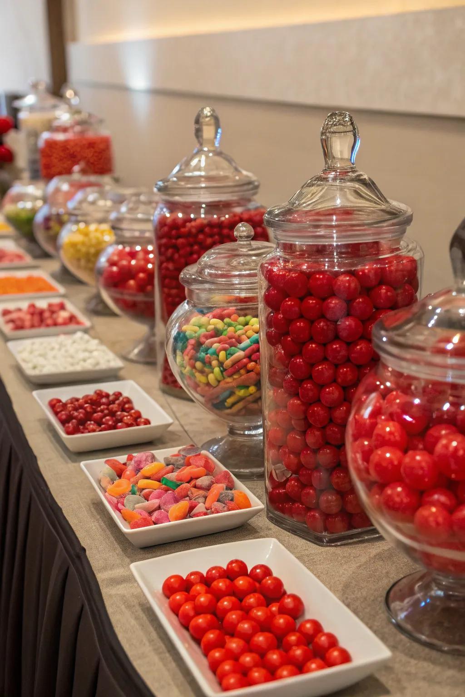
Operator: Estimate the true distance between the glass jar lid @ (x=338, y=195) and point (x=408, y=463). I need it in centimetres. Tell me briefly.
Robot: 29.2 cm or so.
Operator: What distance is the glass jar lid @ (x=338, y=195) from the camera at? I need it in centimetres. Answer in a sentence.
Robot: That's 111.2 cm.
Operator: Which one is closer up, the red candy in jar @ (x=326, y=331) or point (x=210, y=347)? Answer in a sentence.
Robot: The red candy in jar @ (x=326, y=331) is closer to the camera.
Operator: Which is farther from the spot the photo was taken from, the white rectangular tray @ (x=175, y=526) or point (x=47, y=477)? Answer in a sentence.
Robot: It's point (x=47, y=477).
Operator: What's the distance from my viewpoint to point (x=334, y=451)? I need it in centimetres. Tell me briefly.
Robot: About 109.7 cm.
Operator: If you measured straight from the white rectangular tray @ (x=175, y=526) to the red candy in jar @ (x=326, y=331) with a ruler, what would you get? I need it in centimetres. Answer in a sentence.
Robot: They're about 21.9 cm apart.
